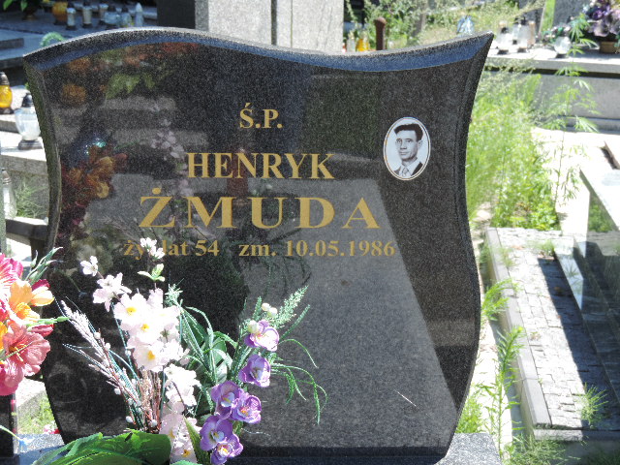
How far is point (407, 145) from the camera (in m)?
2.381
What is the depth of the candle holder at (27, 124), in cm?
600.0
